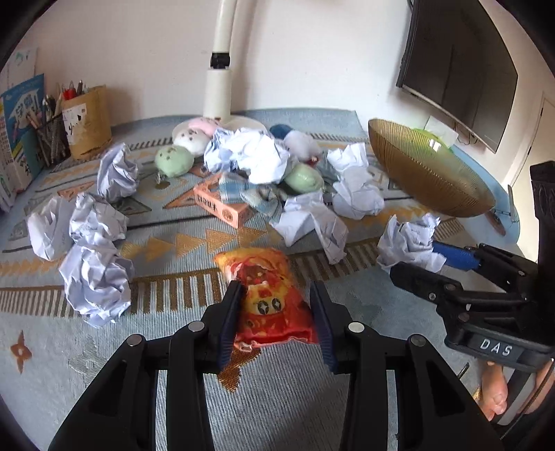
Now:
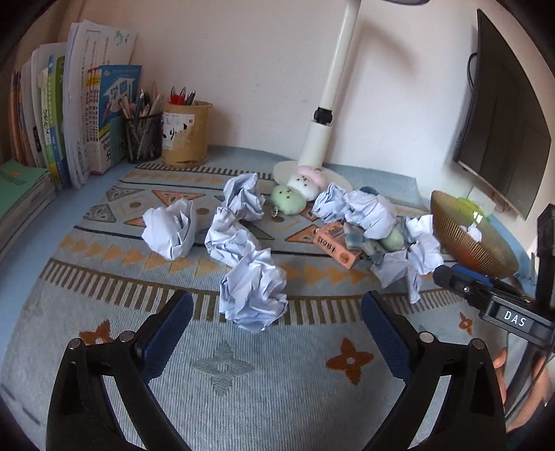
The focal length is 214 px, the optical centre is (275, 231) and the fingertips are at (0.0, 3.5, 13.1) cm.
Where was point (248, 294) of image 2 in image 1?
[72, 287]
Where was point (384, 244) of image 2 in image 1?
[292, 187]
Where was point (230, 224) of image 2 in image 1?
[89, 208]
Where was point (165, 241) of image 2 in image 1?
[40, 244]
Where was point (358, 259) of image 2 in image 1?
[249, 213]
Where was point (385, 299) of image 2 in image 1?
[291, 263]
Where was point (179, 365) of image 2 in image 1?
[62, 365]
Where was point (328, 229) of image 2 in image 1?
[208, 183]
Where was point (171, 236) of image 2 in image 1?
[43, 238]
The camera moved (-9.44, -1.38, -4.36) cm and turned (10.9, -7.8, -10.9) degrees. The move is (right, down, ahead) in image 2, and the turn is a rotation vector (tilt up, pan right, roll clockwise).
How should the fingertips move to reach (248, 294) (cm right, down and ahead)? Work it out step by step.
Match in image 1: (72, 287)
Lens distortion: too large to triangulate
Depth ≈ 13.1 cm
Right of the camera ≈ -1.7 cm
Down from the camera ≈ 4.0 cm
From the fingertips = (right, down, depth) - fingertips = (-1.7, 4.0, 13.1) - (0.0, 3.5, 13.1) = (-1.7, 0.5, 0.0) cm
Between the fingers? yes
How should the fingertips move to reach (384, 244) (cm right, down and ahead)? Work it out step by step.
Match in image 1: (292, 187)
Lens distortion: too large to triangulate
Depth ≈ 25.6 cm
Right of the camera ≈ 14.5 cm
Down from the camera ≈ 1.7 cm
From the fingertips = (right, down, depth) - fingertips = (14.5, 1.7, 25.6) - (0.0, 3.5, 13.1) = (14.5, -1.8, 12.5) cm
Between the fingers? no
